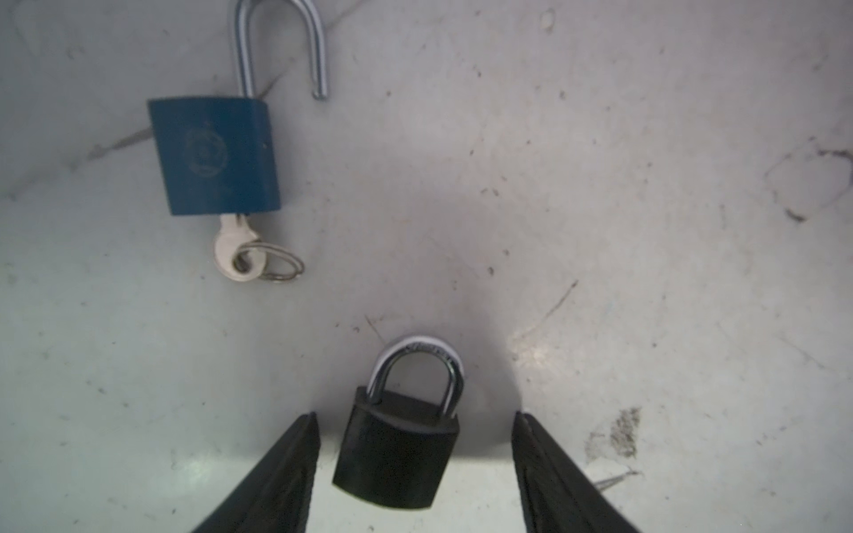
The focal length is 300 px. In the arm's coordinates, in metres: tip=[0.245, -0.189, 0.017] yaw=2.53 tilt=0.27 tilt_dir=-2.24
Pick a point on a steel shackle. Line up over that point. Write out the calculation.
Steel shackle: pixel (416, 343)
Going straight down, the gripper lands at: (416, 435)
Offset right in the image ≈ -0.001 m
Offset up in the image ≈ 0.029 m
Image right, in the arm's axes = (cos(yaw), sin(yaw)) = (cos(2.53), sin(2.53)) = (-0.819, 0.574)
Image up, in the arm's axes = (-sin(yaw), cos(yaw)) = (-0.574, -0.819)
Move = offset right × image right + offset up × image up = -0.001 × (-0.819, 0.574) + 0.029 × (-0.574, -0.819) = (-0.016, -0.024) m
New position = tip + move = (0.245, -0.189) + (-0.016, -0.024) = (0.229, -0.213) m
Length of the move = √((-0.016)² + (-0.024)²) = 0.029 m
Lined up already (within 0.02 m)? 0.029 ≥ 0.02, so no
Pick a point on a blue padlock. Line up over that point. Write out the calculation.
Blue padlock: pixel (211, 132)
Going straight down, the gripper lands at: (416, 435)
Offset right in the image ≈ -0.047 m
Offset up in the image ≈ 0.082 m
Image right, in the arm's axes = (cos(yaw), sin(yaw)) = (cos(2.53), sin(2.53)) = (-0.819, 0.574)
Image up, in the arm's axes = (-sin(yaw), cos(yaw)) = (-0.574, -0.819)
Move = offset right × image right + offset up × image up = -0.047 × (-0.819, 0.574) + 0.082 × (-0.574, -0.819) = (-0.009, -0.094) m
New position = tip + move = (0.245, -0.189) + (-0.009, -0.094) = (0.236, -0.283) m
Length of the move = √((-0.009)² + (-0.094)²) = 0.094 m
Lined up already (within 0.02 m)? 0.094 ≥ 0.02, so no
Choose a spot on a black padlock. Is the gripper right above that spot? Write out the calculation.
Black padlock: pixel (401, 434)
Going straight down, the gripper lands at: (416, 435)
Offset right in the image ≈ -0.005 m
Offset up in the image ≈ 0.007 m
Image right, in the arm's axes = (cos(yaw), sin(yaw)) = (cos(2.53), sin(2.53)) = (-0.819, 0.574)
Image up, in the arm's axes = (-sin(yaw), cos(yaw)) = (-0.574, -0.819)
Move = offset right × image right + offset up × image up = -0.005 × (-0.819, 0.574) + 0.007 × (-0.574, -0.819) = (0.000, -0.009) m
New position = tip + move = (0.245, -0.189) + (0.000, -0.009) = (0.245, -0.198) m
Length of the move = √(0.000² + (-0.009)²) = 0.009 m
Lined up (within 0.02 m)? 0.009 < 0.02, so yes
